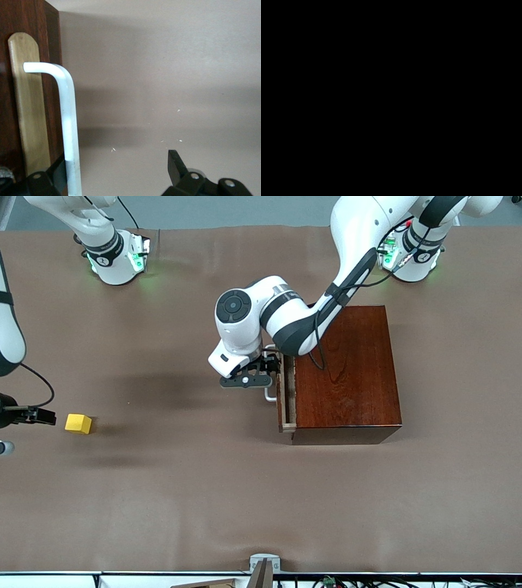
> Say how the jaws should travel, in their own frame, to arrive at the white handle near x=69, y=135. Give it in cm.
Roughly 3.9 centimeters left, 3.8 centimeters up and 3.7 centimeters back.
